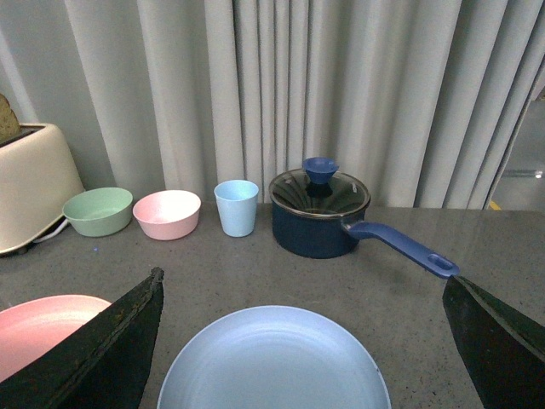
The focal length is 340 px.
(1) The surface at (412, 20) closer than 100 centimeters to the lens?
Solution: Yep.
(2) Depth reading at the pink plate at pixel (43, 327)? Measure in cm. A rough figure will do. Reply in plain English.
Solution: In camera coordinates, the pink plate at pixel (43, 327) has a depth of 41 centimeters.
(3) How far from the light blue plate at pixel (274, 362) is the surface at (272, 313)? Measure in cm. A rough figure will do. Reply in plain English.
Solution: The 3D distance between the surface at (272, 313) and the light blue plate at pixel (274, 362) comes to 6 centimeters.
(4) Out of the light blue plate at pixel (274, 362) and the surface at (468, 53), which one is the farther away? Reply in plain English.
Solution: Out of the light blue plate at pixel (274, 362) and the surface at (468, 53), the one further from the camera is the surface at (468, 53).
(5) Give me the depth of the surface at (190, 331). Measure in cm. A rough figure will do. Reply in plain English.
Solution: The image puts the surface at (190, 331) at a depth of 43 centimeters.
